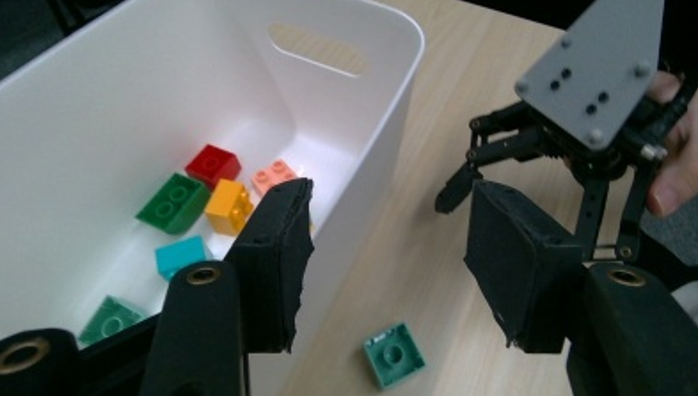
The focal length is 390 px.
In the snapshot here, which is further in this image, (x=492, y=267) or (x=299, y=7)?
(x=299, y=7)

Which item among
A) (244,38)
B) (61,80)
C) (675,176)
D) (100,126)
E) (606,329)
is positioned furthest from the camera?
(244,38)

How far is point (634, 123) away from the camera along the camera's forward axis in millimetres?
193

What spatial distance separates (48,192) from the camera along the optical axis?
9.29 inches

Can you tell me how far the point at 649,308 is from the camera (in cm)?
6.0

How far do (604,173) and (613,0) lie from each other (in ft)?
0.303

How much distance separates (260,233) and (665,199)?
221 millimetres

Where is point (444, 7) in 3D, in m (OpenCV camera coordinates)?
(0.126, -0.249, 0.495)

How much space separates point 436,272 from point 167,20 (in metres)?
0.266

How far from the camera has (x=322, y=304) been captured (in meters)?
0.252

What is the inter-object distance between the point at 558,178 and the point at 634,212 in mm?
151

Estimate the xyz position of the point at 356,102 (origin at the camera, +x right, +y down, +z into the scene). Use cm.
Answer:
(0.6, -7.7, 30.9)

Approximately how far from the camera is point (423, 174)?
1.150 ft

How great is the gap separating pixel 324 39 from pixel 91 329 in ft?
1.200

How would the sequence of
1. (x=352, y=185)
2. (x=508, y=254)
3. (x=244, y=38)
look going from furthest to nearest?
(x=244, y=38)
(x=352, y=185)
(x=508, y=254)

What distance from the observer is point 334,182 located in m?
0.341

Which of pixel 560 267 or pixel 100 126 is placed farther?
pixel 100 126

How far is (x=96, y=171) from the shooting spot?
10.28 inches

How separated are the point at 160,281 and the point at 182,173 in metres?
0.094

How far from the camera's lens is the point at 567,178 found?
34.8 centimetres

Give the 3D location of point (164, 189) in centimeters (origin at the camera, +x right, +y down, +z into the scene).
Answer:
(-14.5, -0.7, 30.6)

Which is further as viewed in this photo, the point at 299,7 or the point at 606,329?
the point at 299,7

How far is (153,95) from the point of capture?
0.915 ft
